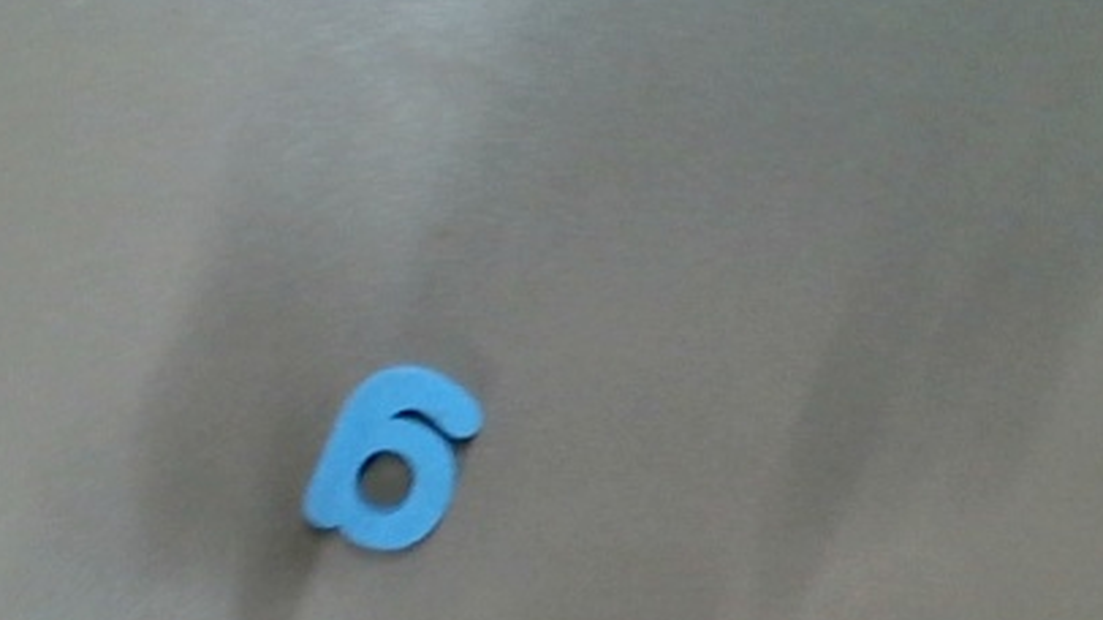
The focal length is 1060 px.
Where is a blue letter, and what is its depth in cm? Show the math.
Position in the image: (411, 414)
Edge pixels: (357, 545), (429, 372)
Size in the image = √((429 − 357)² + (545 − 372)²) = 187 px
Real size ≈ 3.3 cm
Distance = focal length × real size / size in the image = 1060 × 3.3 / 187 = 18.7 cm
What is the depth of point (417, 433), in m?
0.183
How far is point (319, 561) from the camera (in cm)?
19.3
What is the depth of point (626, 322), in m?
0.190
